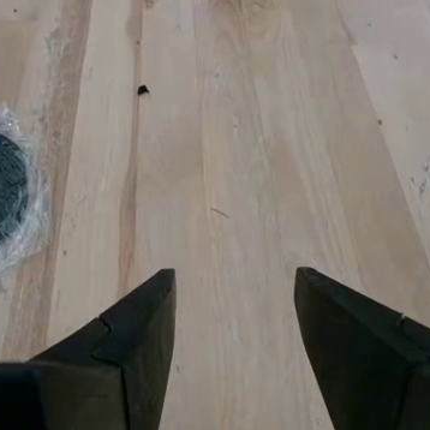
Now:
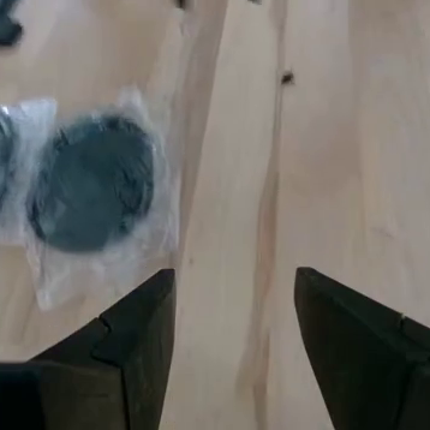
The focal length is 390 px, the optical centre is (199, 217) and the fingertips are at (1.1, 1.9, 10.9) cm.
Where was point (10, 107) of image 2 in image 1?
out of view
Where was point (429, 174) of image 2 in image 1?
[255, 165]
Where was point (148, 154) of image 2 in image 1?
[21, 164]
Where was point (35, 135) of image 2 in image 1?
out of view
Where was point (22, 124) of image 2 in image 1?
out of view
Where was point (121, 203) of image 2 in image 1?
out of view
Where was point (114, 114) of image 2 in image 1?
out of view
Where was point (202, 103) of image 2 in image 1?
[69, 116]
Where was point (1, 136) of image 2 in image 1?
out of view
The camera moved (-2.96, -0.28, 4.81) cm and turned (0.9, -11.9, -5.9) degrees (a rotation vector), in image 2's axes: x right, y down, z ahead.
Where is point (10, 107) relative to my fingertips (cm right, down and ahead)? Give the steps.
In image 1: out of view, so can't triangulate
Estimated depth ≈ 25.5 cm
Right of the camera ≈ -12.5 cm
Down from the camera ≈ -7.3 cm
Offset = (right, down, depth) - fingertips = (-12.5, -7.3, 25.5) - (1.1, 1.9, 10.9) = (-13.6, -9.2, 14.6) cm
Between the fingers? no
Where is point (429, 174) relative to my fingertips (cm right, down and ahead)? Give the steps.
In image 1: (255, 165)
Lens distortion: small
Without the rotation = (255, 165) rotated by (-0.9, 11.9, 5.9) degrees = (346, 179)
Shift in x = 346 - 429 = -83 px
Pixels from centre = 346 - 199 = 147 px
Depth = (focal length * move right - pixels from centre * move ahead) / shift = (390 * (-2.96) - 147 * 4.81) / (-83) = (-1154.4 - 707.07) / (-83) = -1861.47 / (-83) = 22.4 cm
Right of the camera = (x - centre x) * depth / focal length = (429 - 199) * 22.4 / 390 = 13.2 cm
Down from the camera = (y - centre y) * depth / focal length = (174 - 217) * 22.4 / 390 = -2.5 cm
Offset = (right, down, depth) - fingertips = (13.2, -2.5, 22.4) - (1.1, 1.9, 10.9) = (12.1, -4.4, 11.5) cm
Between the fingers? no
